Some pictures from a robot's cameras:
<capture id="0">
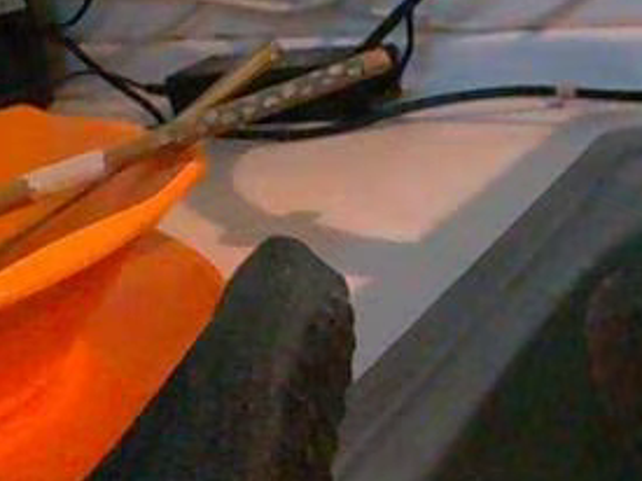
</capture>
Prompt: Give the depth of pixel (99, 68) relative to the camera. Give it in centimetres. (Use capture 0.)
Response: 62.8 cm

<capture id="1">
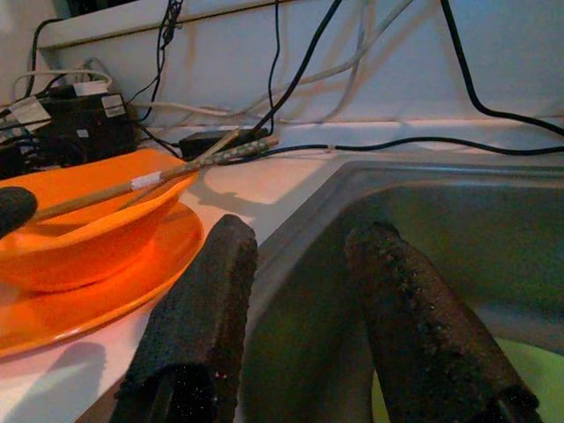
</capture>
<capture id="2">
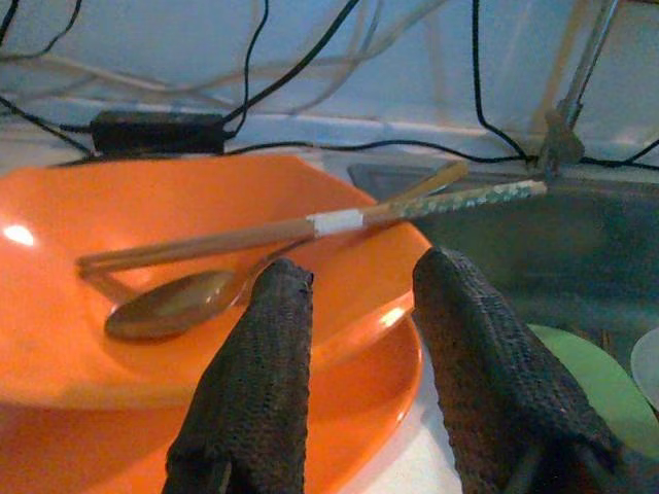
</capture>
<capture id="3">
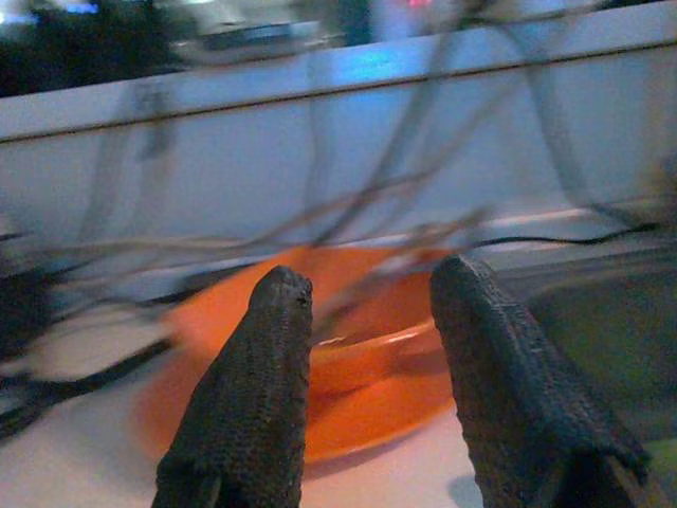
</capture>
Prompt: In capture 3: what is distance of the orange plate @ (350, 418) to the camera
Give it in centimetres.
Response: 24.7 cm

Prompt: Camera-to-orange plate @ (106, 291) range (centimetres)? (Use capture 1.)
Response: 23.0 cm

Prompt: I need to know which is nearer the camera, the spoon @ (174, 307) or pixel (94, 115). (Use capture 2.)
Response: The spoon @ (174, 307)

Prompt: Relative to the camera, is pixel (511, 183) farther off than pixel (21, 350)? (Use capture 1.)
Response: Yes

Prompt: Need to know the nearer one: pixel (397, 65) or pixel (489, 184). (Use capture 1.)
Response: Pixel (489, 184)

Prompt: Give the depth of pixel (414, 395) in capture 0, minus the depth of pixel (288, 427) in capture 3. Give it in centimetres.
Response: 19.3 cm

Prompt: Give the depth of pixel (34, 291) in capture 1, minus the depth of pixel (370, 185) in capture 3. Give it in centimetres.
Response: -21.4 cm

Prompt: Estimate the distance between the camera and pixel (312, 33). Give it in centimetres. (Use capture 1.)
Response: 43.8 cm

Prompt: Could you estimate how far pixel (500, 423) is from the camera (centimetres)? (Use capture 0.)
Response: 26.3 cm

